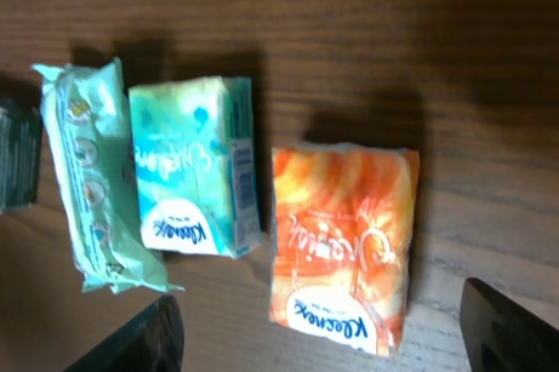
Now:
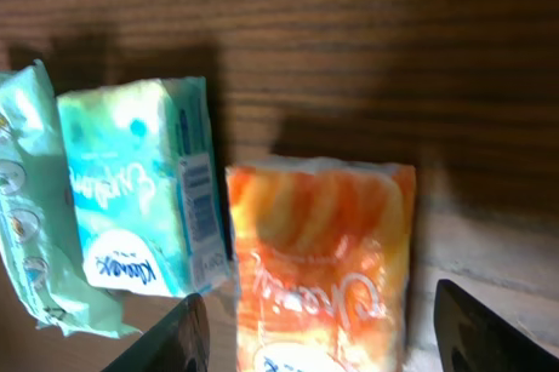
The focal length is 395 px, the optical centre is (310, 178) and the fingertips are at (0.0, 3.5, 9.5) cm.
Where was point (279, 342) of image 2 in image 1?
[309, 285]
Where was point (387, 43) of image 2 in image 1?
[400, 56]
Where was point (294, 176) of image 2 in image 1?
[327, 154]
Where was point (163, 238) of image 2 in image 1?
[215, 204]
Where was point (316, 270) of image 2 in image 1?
[343, 225]
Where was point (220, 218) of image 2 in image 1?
[256, 193]
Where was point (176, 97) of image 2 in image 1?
[231, 91]
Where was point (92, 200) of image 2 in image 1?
[155, 173]
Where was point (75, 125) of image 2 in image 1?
[145, 112]
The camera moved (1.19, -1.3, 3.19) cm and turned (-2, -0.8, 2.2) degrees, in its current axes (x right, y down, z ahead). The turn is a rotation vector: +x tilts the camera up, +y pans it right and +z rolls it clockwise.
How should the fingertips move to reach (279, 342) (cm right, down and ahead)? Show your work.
Match in image 1: (309, 285)
Lens distortion: small
Corrected for the turn = (309, 285) rotated by (2, 0.8, -2.2) degrees = (318, 270)
Disparity in y = 270 - 342 = -72 px
Pixels from centre = 270 - 178 = 92 px
Depth = (focal length * move down - pixels from centre * move ahead) / disparity = (395 * (-1.3) - 92 * 3.19) / (-72) = (-513.5 - 293.48) / (-72) = -806.98 / (-72) = 11.2 cm
Right of the camera = (x - centre x) * depth / focal length = (279 - 310) * 11.2 / 395 = -0.9 cm
Down from the camera = (y - centre y) * depth / focal length = (342 - 178) * 11.2 / 395 = 4.7 cm
From the fingertips = (right, down, depth) - fingertips = (-0.9, 4.7, 11.2) - (0.0, 3.5, 9.5) = (-0.9, 1.2, 1.7) cm
Between the fingers? maybe
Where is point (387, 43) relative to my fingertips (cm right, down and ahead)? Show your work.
Match in image 1: (400, 56)
Lens distortion: small
Corrected for the turn = (400, 56) rotated by (2, 0.8, -2.2) degrees = (402, 37)
Disparity in x = 402 - 387 = 15 px
Pixels from centre = 402 - 310 = 92 px
Depth = (focal length * move right - pixels from centre * move ahead) / disparity = (395 * 1.19 - 92 * 3.19) / 15 = (470.05 - 293.48) / 15 = 176.57 / 15 = 11.8 cm
Right of the camera = (x - centre x) * depth / focal length = (387 - 310) * 11.8 / 395 = 2.3 cm
Down from the camera = (y - centre y) * depth / focal length = (43 - 178) * 11.8 / 395 = -4.0 cm
From the fingertips = (right, down, depth) - fingertips = (2.3, -4.0, 11.8) - (0.0, 3.5, 9.5) = (2.3, -7.5, 2.3) cm
Between the fingers? no
